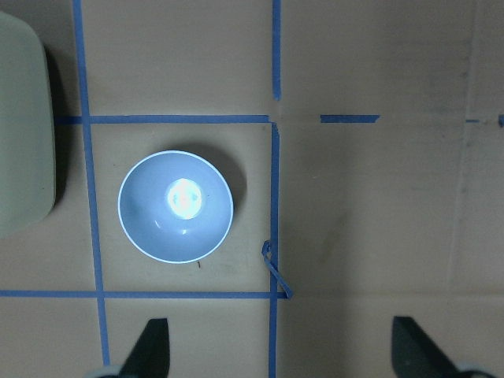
Q1. From the wrist camera view, how far is the blue bowl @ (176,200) from the fingertips?
(A) 33.8 centimeters
(B) 69.3 centimeters
A1. (A) 33.8 centimeters

